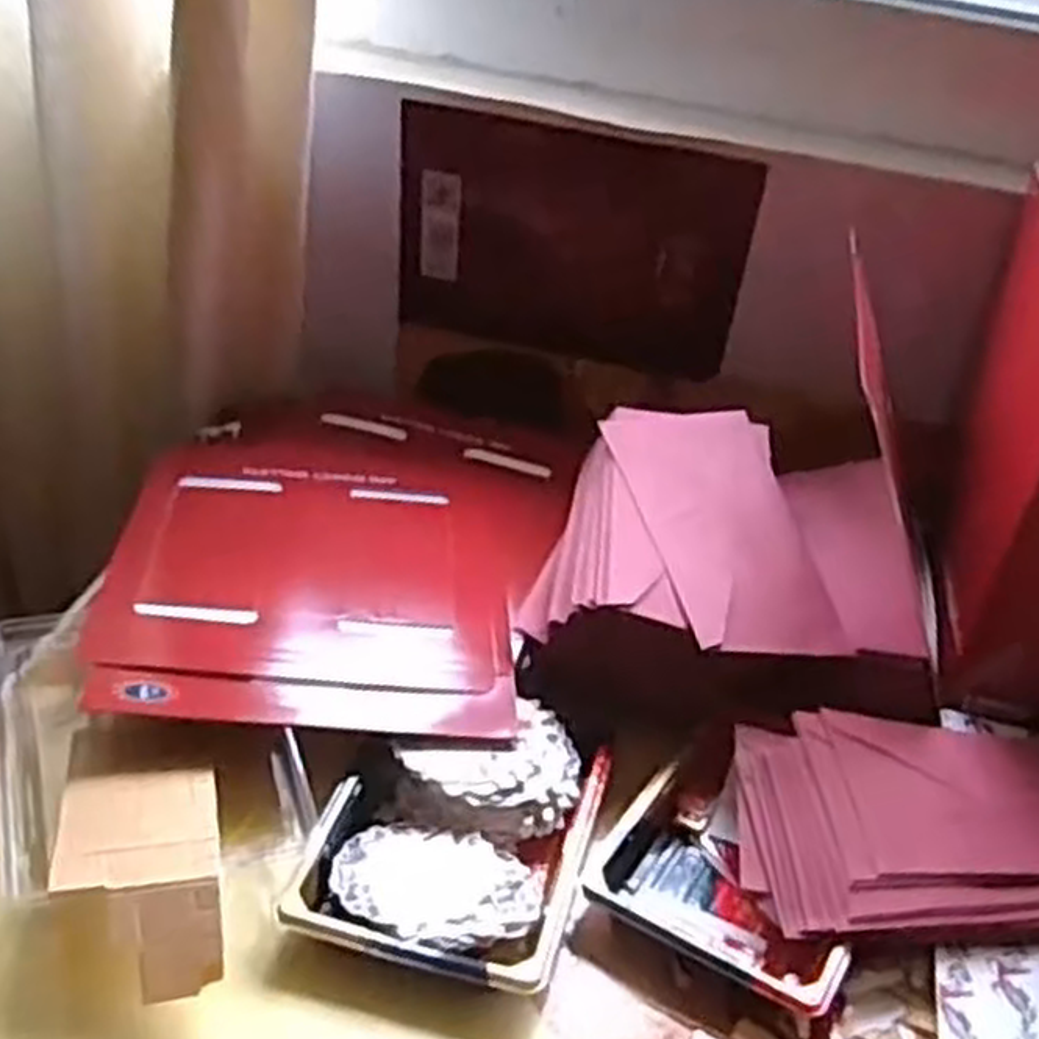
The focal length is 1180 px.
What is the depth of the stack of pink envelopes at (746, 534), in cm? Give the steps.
Endpoints: (513, 615), (930, 644)
Physical size ≈ 22.8 cm
Size in pixels = √((930 − 513)² + (644 − 615)²) = 418 px
Depth = focal length × physical size / size in pixels = 1180 × 22.8 / 418 = 64.4 cm
